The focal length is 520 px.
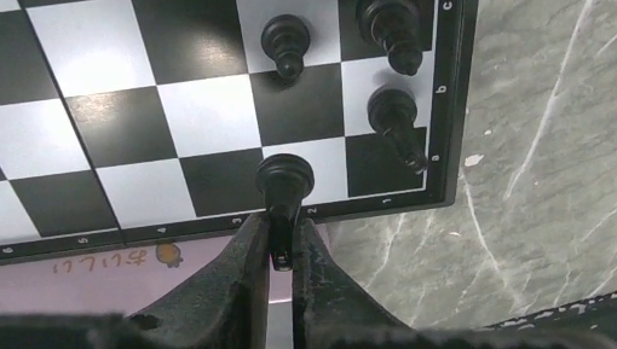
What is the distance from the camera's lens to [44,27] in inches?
6.29

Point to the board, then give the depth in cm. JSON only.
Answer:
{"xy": [96, 25], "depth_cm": 16.1}

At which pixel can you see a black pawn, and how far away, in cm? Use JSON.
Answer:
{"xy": [284, 179], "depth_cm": 14.9}

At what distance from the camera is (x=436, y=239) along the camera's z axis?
10.42 inches

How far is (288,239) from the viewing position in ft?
0.435

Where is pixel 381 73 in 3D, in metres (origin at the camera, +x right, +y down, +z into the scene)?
(0.026, -0.036, 0.182)

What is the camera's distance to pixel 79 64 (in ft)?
0.554

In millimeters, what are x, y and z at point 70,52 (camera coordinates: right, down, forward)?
(-76, -39, 166)

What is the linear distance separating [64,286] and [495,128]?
193 mm

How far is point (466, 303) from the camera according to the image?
0.301 m

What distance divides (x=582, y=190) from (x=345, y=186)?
124 millimetres

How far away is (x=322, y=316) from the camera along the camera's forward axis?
0.255 ft

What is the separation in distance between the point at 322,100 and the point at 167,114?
0.055 meters

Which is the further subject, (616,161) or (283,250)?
(616,161)

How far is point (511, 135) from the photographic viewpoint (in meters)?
0.227

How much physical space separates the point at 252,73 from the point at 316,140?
37 millimetres

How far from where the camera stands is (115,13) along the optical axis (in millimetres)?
160

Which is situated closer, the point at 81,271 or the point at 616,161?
the point at 81,271

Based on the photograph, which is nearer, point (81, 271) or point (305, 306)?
point (305, 306)
